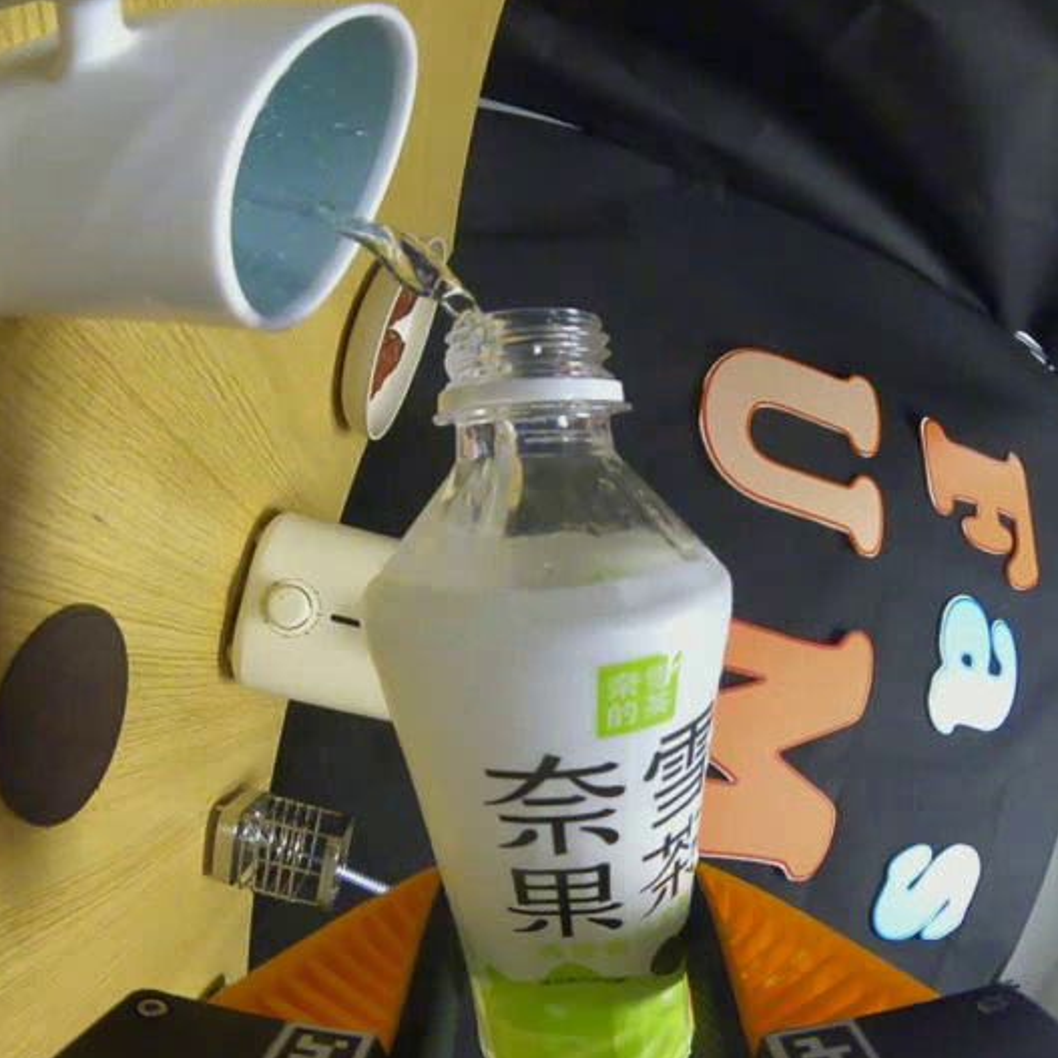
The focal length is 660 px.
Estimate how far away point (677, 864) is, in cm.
10.2
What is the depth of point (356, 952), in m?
0.10
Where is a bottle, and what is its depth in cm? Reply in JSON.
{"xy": [547, 603], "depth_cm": 7.9}
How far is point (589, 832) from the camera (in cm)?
9.1
